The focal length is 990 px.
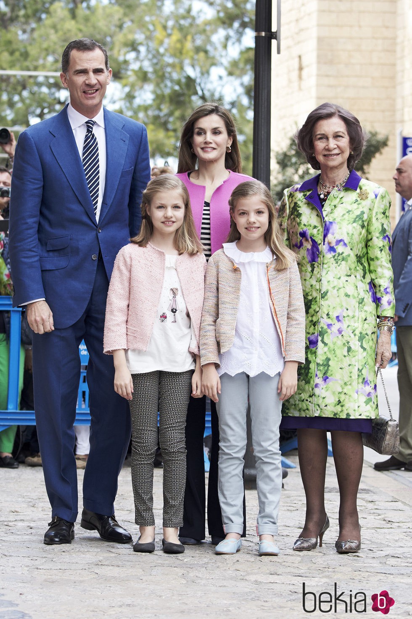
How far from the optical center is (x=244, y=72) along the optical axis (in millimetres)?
35062

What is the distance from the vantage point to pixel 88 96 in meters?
4.48

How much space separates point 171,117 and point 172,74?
1.51 metres

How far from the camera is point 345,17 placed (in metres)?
20.7

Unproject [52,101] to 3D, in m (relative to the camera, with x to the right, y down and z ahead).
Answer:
(-5.41, -7.36, 34.94)

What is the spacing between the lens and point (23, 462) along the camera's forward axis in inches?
277

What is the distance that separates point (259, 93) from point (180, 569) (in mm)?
3316

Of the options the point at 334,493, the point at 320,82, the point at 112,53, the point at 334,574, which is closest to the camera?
the point at 334,574

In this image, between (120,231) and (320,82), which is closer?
(120,231)

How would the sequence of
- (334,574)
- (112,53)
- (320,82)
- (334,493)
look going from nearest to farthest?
(334,574), (334,493), (320,82), (112,53)

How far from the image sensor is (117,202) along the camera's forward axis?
15.0ft

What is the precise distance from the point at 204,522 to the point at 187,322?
98cm

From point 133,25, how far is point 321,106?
33.3m

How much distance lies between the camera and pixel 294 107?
22.0 m

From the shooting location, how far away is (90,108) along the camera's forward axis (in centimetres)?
454

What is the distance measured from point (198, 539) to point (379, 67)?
18.2 m

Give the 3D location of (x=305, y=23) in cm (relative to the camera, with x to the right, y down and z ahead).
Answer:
(212, -609, 2108)

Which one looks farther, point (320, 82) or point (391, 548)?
point (320, 82)

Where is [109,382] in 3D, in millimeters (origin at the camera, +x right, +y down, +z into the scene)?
(-443, 335, 4535)

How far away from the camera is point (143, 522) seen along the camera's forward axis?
434 cm

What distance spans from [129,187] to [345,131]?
1.04m

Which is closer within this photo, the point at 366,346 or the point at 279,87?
the point at 366,346

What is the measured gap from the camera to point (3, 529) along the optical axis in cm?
473
